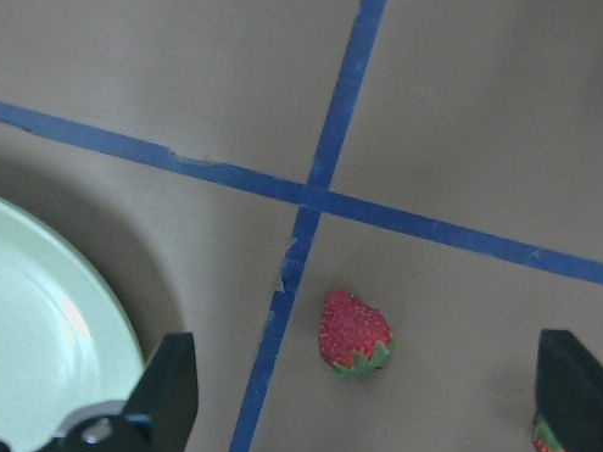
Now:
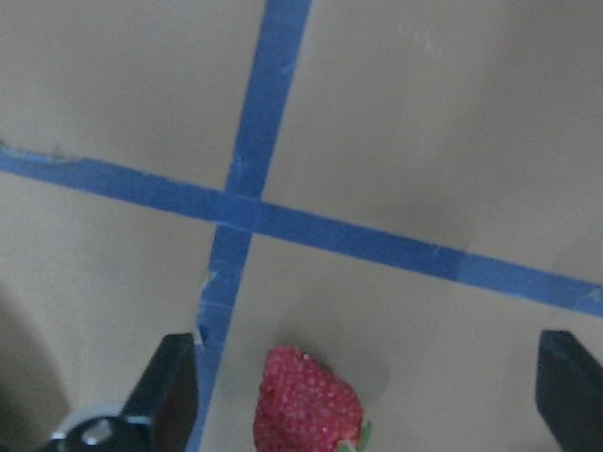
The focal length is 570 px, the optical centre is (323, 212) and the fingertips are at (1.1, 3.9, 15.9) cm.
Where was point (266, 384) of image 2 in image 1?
[327, 311]
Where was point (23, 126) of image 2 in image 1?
[188, 143]
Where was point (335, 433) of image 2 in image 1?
[374, 336]
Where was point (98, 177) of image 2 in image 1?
[229, 175]
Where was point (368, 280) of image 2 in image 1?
[393, 244]
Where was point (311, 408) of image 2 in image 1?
[358, 321]
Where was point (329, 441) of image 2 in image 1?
[370, 342]
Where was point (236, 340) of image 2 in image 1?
[305, 287]
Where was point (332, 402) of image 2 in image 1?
[370, 318]
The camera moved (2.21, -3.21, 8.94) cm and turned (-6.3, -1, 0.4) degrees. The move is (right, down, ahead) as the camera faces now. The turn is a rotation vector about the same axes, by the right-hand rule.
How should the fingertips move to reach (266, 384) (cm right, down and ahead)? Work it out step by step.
Same point in image 1: (327, 311)
Lens distortion: small
Corrected for the turn = (327, 311) rotated by (6.3, 1, -0.4) degrees = (337, 247)
Parallax in y = 247 - 384 = -137 px
Pixels from centre = 247 - 212 = 35 px
Depth = (focal length * move down - pixels from centre * move ahead) / parallax = (570 * (-3.21) - 35 * 8.94) / (-137) = (-1829.7 - 312.9) / (-137) = -2142.6 / (-137) = 15.6 cm
Right of the camera = (x - centre x) * depth / focal length = (266 - 323) * 15.6 / 570 = -1.6 cm
Down from the camera = (y - centre y) * depth / focal length = (384 - 212) * 15.6 / 570 = 4.7 cm
From the fingertips = (right, down, depth) - fingertips = (-1.6, 4.7, 15.6) - (1.1, 3.9, 15.9) = (-2.7, 0.8, -0.3) cm
If I closed now, would that point be between the fingertips? maybe
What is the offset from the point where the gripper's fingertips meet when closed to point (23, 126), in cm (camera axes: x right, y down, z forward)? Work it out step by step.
Same point in image 1: (188, 143)
Lens distortion: small
Corrected for the turn = (188, 143) rotated by (6.3, 1, -0.4) degrees = (195, 80)
Parallax in x = 195 - 23 = 172 px
Pixels from centre = 195 - 323 = -128 px
Depth = (focal length * move right - pixels from centre * move ahead) / parallax = (570 * 2.21 - (-128) * 8.94) / 172 = (1259.7 - (-1144.32)) / 172 = 2404.02 / 172 = 14.0 cm
Right of the camera = (x - centre x) * depth / focal length = (23 - 323) * 14.0 / 570 = -7.4 cm
Down from the camera = (y - centre y) * depth / focal length = (126 - 212) * 14.0 / 570 = -2.1 cm
From the fingertips = (right, down, depth) - fingertips = (-7.4, -2.1, 14.0) - (1.1, 3.9, 15.9) = (-8.5, -6.0, -1.9) cm
If I closed now, would that point be between the fingertips? no
